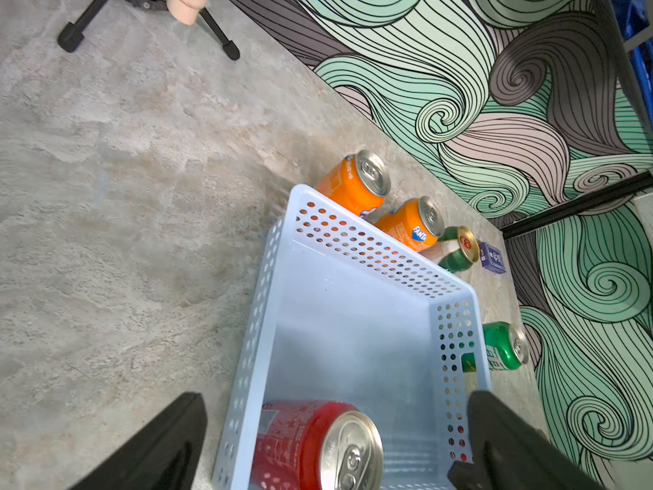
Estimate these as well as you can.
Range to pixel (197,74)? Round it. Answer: 34 cm
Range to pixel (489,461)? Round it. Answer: 8 cm
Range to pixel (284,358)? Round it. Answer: 29 cm
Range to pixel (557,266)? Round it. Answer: 75 cm
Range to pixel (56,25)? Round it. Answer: 27 cm
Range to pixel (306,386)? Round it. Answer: 29 cm
